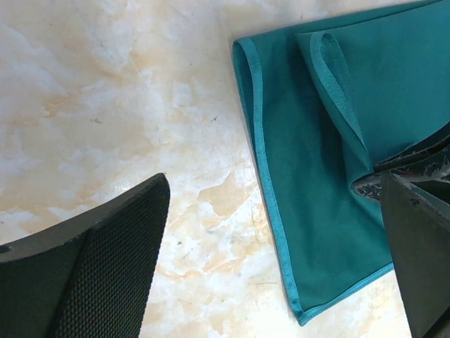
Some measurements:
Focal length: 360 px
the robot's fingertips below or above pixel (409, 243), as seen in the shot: Above.
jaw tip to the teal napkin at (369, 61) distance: 19.4 cm.
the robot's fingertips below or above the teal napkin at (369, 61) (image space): Below.
